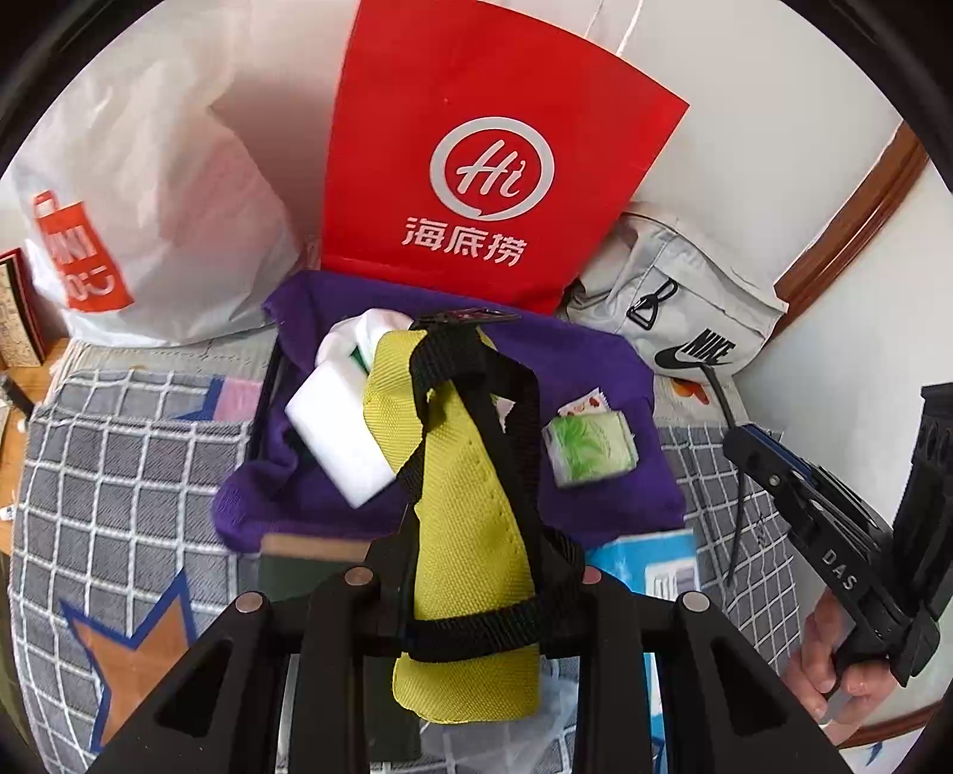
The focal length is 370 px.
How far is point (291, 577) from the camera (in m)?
0.147
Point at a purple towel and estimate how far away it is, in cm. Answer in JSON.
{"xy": [283, 490], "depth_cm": 20.3}
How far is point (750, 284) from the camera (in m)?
0.337
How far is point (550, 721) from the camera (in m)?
0.192
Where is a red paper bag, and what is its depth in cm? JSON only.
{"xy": [491, 143], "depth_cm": 19.1}
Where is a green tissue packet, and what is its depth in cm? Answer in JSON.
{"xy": [590, 447], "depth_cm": 28.3}
